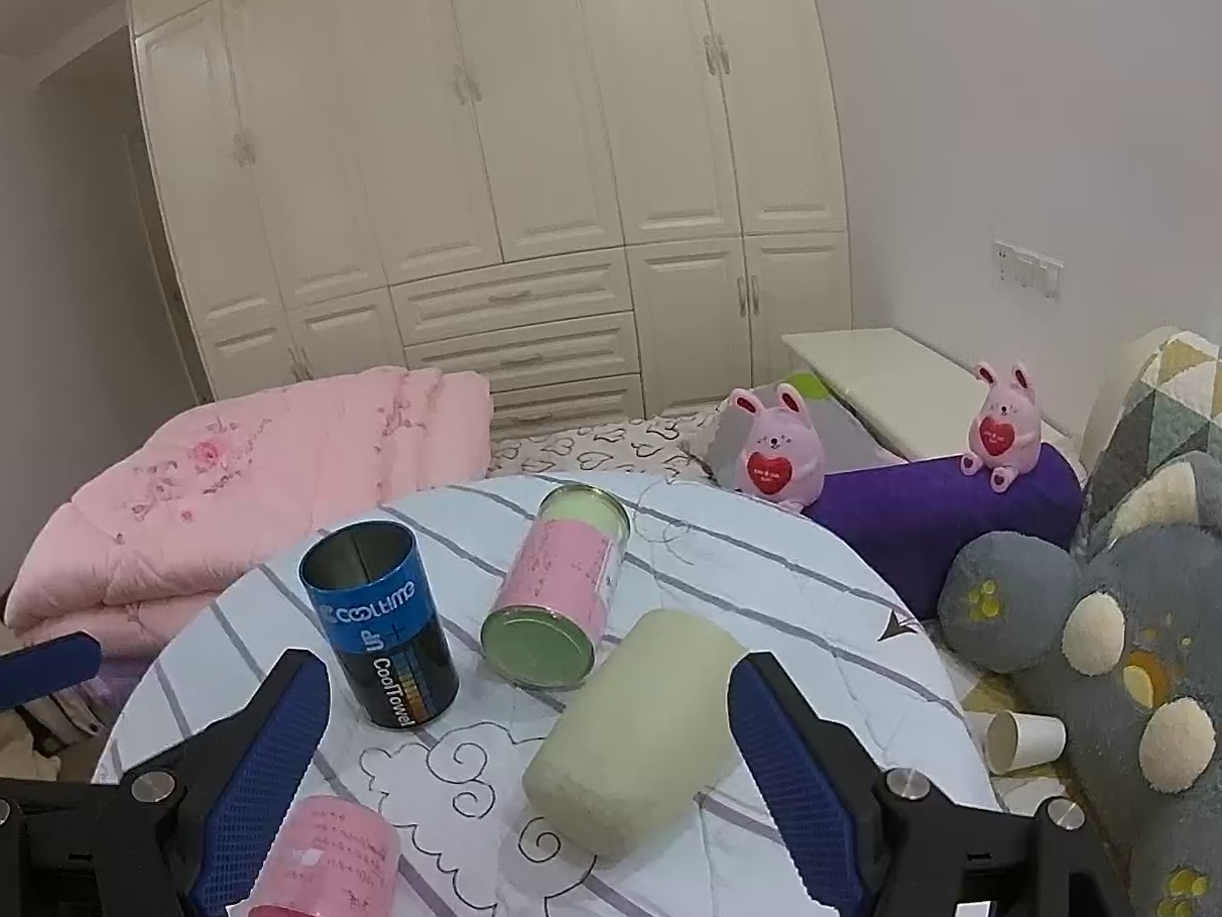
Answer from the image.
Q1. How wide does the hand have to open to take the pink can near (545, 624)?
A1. 6 cm

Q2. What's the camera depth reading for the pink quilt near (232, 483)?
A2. 112 cm

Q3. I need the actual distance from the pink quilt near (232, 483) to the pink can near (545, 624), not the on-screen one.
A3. 98 cm

